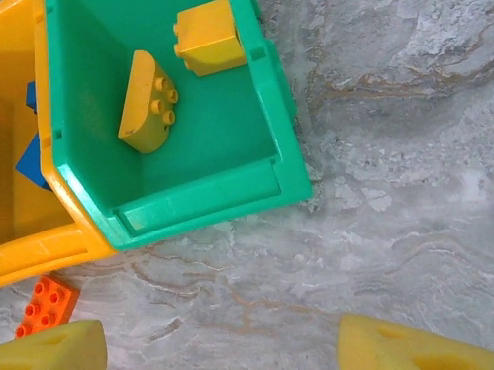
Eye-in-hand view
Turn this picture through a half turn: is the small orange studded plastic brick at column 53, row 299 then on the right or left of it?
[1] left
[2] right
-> [2]
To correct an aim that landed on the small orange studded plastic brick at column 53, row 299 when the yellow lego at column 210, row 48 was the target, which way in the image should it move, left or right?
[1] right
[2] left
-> [1]
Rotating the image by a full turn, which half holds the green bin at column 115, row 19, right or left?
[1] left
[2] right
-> [1]
